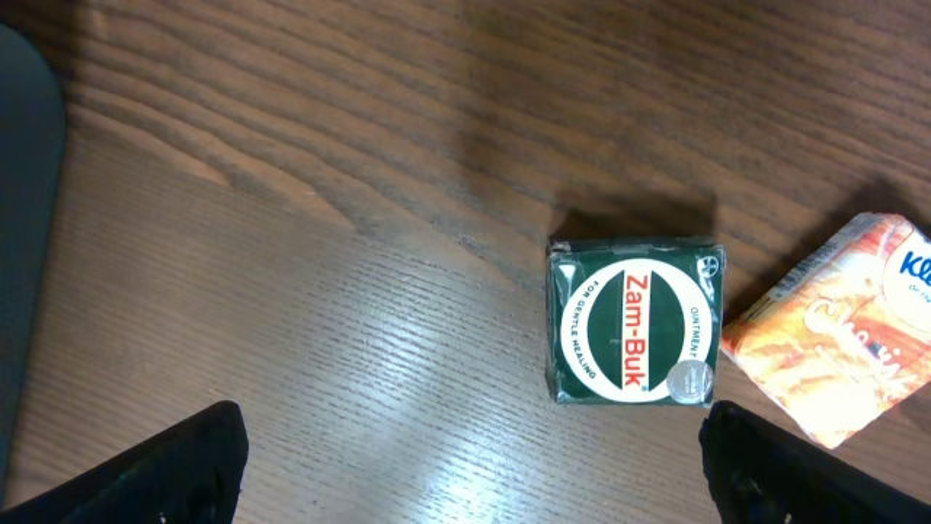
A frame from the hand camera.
In a frame centered on the orange packet at (829,342) with image x pointing right, is the x coordinate of the teal packet at (632,286) positive or negative? negative
If the photo is rotated 180 degrees, on which side of the orange packet at (829,342) does the teal packet at (632,286) appear, right or left? right
